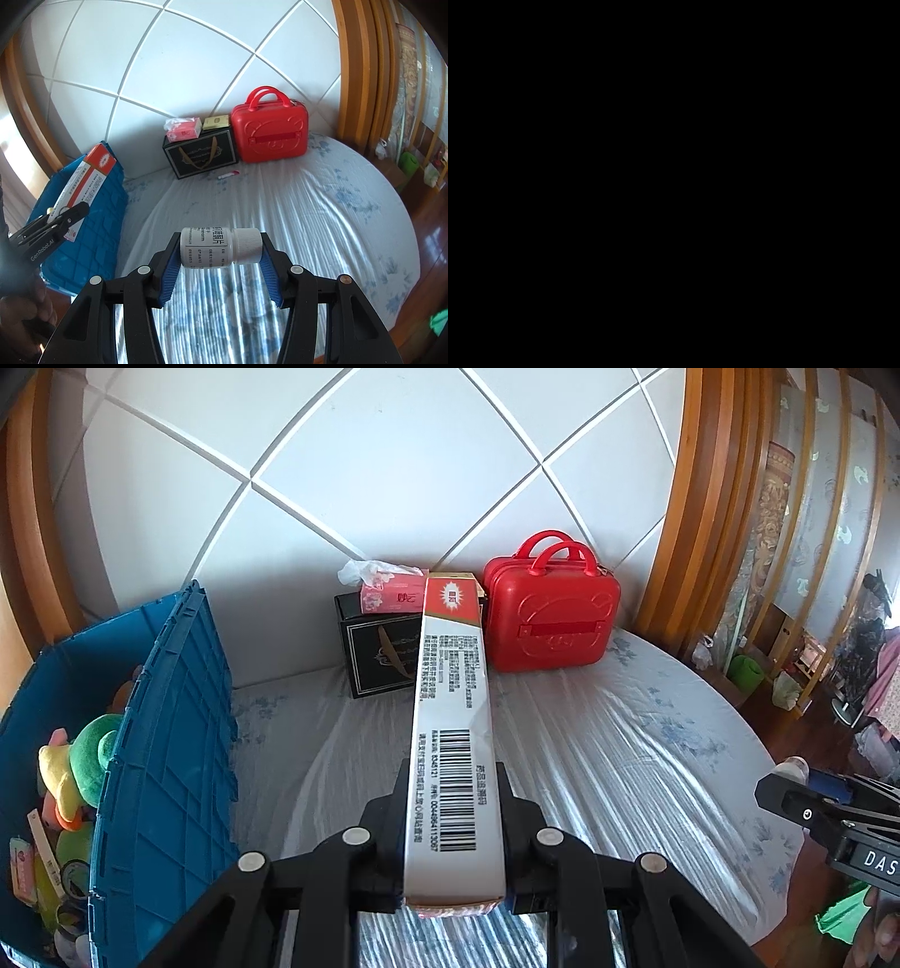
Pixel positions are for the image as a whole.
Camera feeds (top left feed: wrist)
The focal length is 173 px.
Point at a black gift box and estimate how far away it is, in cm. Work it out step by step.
Location: (201, 157)
Endpoints: (168, 159), (234, 144)
Span in the image = sqrt((234 - 168)**2 + (159 - 144)**2) = 68 px
Physical span ~ 27.8 cm
Distance from the camera = focal length * physical span / span in the image = 173 * 27.8 / 68 = 70.7 cm
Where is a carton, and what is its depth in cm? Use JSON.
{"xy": [84, 185], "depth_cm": 17.0}
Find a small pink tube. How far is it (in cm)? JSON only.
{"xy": [228, 175], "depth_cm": 70.1}
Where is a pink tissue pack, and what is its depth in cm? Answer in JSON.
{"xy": [183, 130], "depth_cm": 58.4}
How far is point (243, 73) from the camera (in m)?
0.590
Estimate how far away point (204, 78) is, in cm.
58.8
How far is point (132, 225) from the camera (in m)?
0.631
